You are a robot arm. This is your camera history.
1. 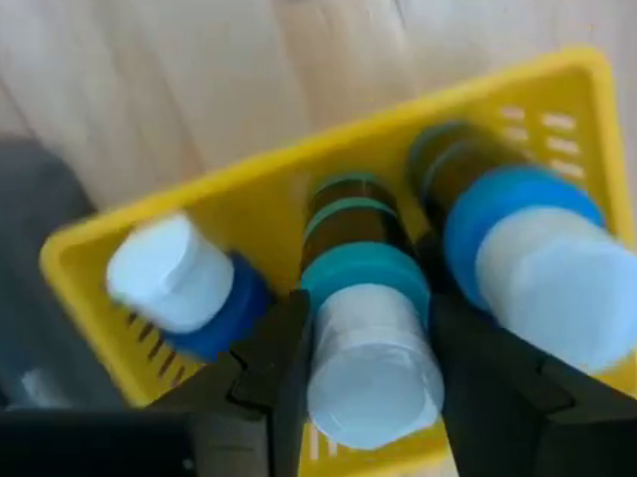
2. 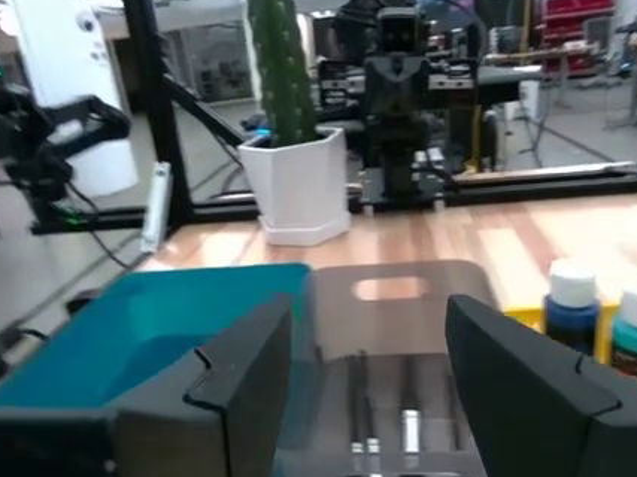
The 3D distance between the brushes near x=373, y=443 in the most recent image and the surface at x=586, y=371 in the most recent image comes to 27.1 centimeters.
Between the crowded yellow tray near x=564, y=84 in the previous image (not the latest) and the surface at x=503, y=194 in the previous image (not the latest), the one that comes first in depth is the surface at x=503, y=194 in the previous image (not the latest).
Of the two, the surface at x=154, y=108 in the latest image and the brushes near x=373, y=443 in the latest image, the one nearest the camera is the brushes near x=373, y=443 in the latest image.
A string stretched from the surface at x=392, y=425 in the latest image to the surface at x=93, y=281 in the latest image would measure 298.9 centimeters.
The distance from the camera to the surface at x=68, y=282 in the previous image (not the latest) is 13.6 centimeters.
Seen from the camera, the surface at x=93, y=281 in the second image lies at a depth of 295.7 centimeters.
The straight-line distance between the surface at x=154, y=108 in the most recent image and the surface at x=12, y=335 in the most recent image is 40.8 centimeters.
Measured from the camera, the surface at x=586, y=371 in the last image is 6.7 centimeters away.
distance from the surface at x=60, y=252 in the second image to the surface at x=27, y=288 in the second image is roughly 59.5 centimeters
